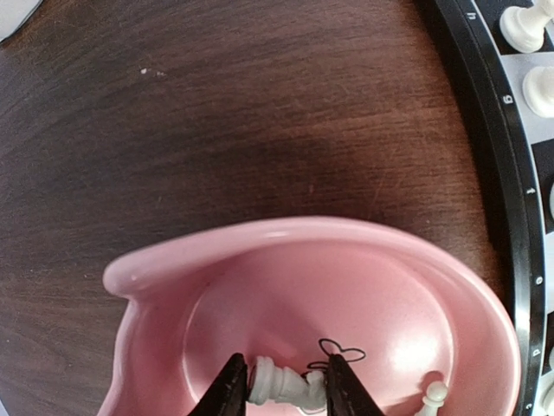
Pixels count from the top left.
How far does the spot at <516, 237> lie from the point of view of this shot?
0.076 metres.

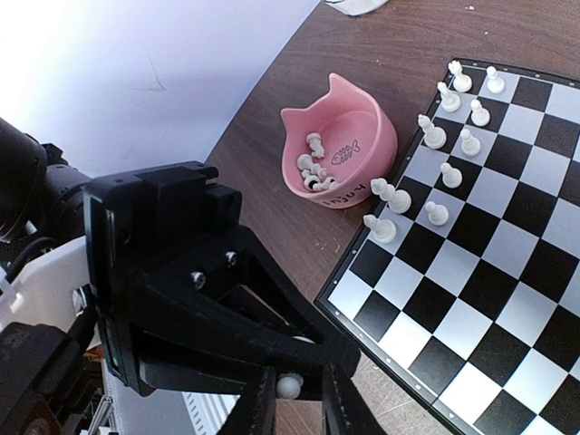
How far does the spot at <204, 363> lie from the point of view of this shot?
0.099 metres.

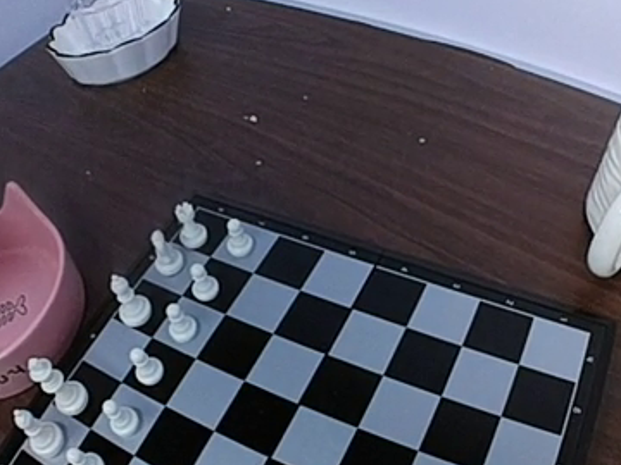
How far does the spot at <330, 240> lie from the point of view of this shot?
0.355 metres.

